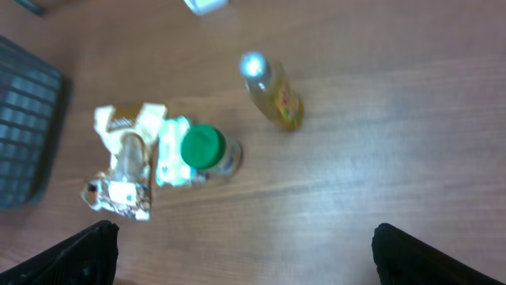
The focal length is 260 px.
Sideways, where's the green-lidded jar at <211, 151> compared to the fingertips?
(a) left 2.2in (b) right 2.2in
a
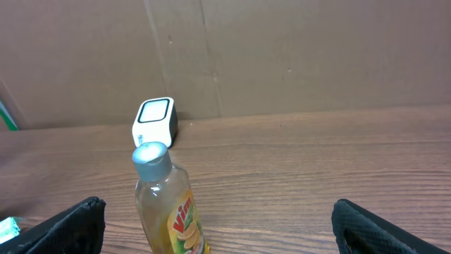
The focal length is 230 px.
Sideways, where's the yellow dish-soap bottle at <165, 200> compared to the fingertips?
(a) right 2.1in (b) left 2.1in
b
